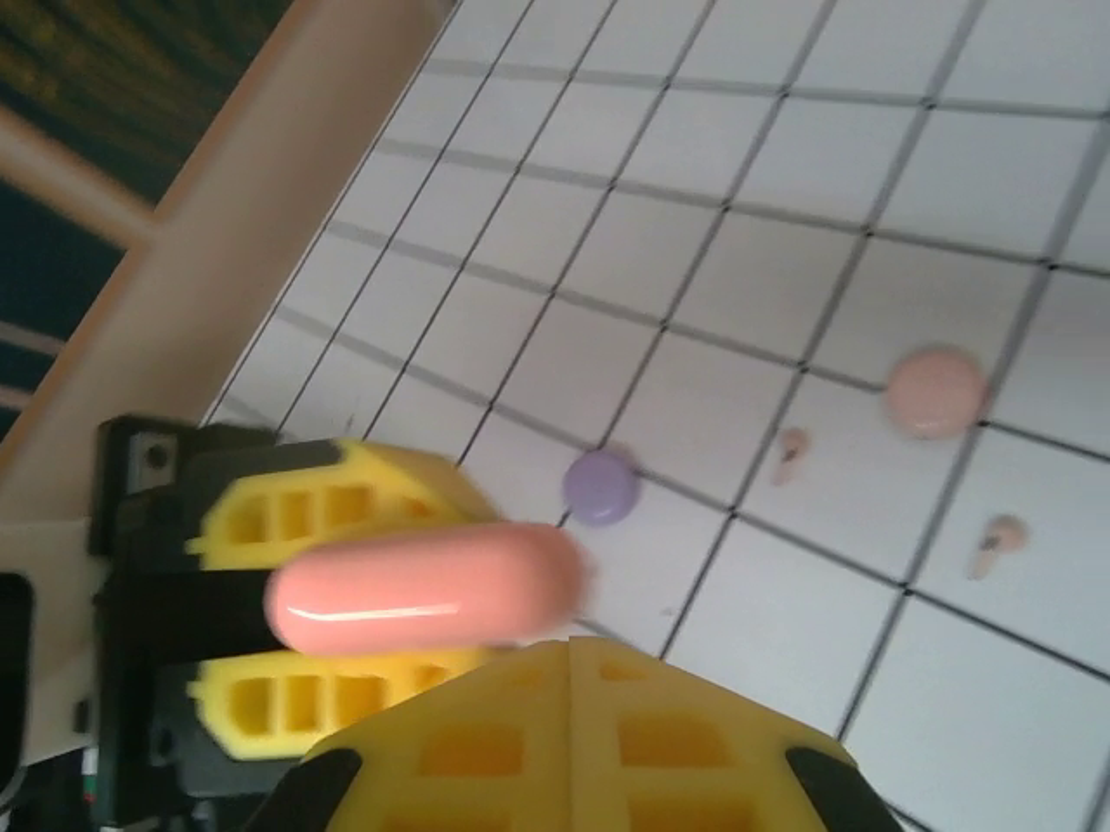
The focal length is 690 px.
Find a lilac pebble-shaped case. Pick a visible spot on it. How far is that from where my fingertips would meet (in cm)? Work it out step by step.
Where the fingertips would meet: pixel (569, 675), depth ≈ 9.3 cm
Lilac pebble-shaped case: pixel (602, 487), depth ≈ 43.4 cm
Forward = object depth - fingertip depth = 43.4 - 9.3 = 34.1 cm
Right of the fingertips ≈ 2.8 cm
Down from the fingertips ≈ 0.7 cm
Distance = √(forward² + right² + down²) = √(34.1² + 2.8² + 0.7²) = 34.2 cm
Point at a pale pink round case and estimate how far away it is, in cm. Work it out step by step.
Pixel: (935, 390)
Opposite edges: (934, 345), (934, 439)
Size in pixels = 439 - 345 = 94 px
Real size ≈ 5.3 cm
Distance from the camera = focal length × real size / size in pixels = 690 × 5.3 / 94 = 38.9 cm
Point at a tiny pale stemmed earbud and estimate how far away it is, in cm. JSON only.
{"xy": [793, 455], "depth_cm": 40.4}
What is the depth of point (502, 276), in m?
0.561
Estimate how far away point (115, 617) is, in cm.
15.0
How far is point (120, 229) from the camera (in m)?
0.616
